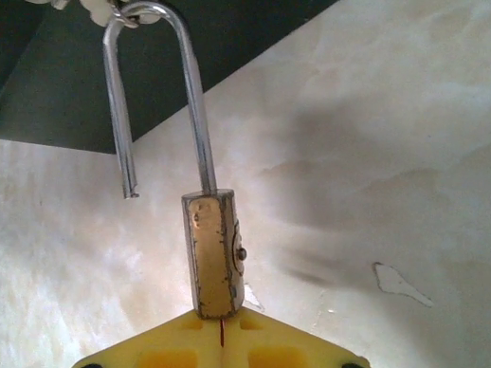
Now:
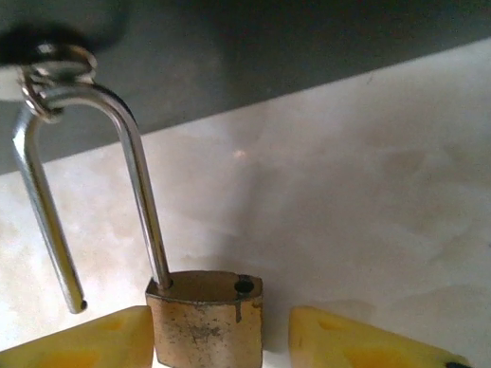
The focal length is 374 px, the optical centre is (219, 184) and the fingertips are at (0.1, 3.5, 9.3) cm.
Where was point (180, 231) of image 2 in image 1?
[258, 150]
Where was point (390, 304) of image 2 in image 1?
[453, 165]
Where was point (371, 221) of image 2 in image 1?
[424, 89]
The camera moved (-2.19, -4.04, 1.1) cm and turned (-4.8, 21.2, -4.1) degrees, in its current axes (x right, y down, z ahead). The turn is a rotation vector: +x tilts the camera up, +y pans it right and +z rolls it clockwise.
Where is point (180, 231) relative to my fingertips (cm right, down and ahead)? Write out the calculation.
Match in image 1: (258, 150)
Lens distortion: small
Without the rotation = (258, 150) rotated by (4.8, -21.2, 4.1) degrees = (120, 114)
Disparity in y = 114 − 231 = -117 px
Pixels from centre = 114 − 184 = -70 px
Depth = (focal length × move down − pixels from centre × move ahead) / disparity = (374 × (-4.04) − (-70) × 1.1) / (-117) = (-1510.96 − (-77)) / (-117) = -1433.96 / (-117) = 12.3 cm
Right of the camera = (x − centre x) × depth / focal length = (180 − 219) × 12.3 / 374 = -1.3 cm
Down from the camera = (y − centre y) × depth / focal length = (231 − 184) × 12.3 / 374 = 1.5 cm
Offset = (right, down, depth) − fingertips = (-1.3, 1.5, 12.3) − (0.1, 3.5, 9.3) = (-1.4, -2.0, 3.0) cm
Between the fingers? no
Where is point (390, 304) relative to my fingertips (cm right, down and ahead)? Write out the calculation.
Match in image 1: (453, 165)
Lens distortion: small
Without the rotation = (453, 165) rotated by (4.8, -21.2, 4.1) degrees = (293, 148)
Disparity in y = 148 − 304 = -156 px
Pixels from centre = 148 − 184 = -36 px
Depth = (focal length × move down − pixels from centre × move ahead) / disparity = (374 × (-4.04) − (-36) × 1.1) / (-156) = (-1510.96 − (-39.6)) / (-156) = -1471.36 / (-156) = 9.4 cm
Right of the camera = (x − centre x) × depth / focal length = (390 − 219) × 9.4 / 374 = 4.3 cm
Down from the camera = (y − centre y) × depth / focal length = (304 − 184) × 9.4 / 374 = 3.0 cm
Offset = (right, down, depth) − fingertips = (4.3, 3.0, 9.4) − (0.1, 3.5, 9.3) = (4.2, -0.5, 0.1) cm
Between the fingers? maybe
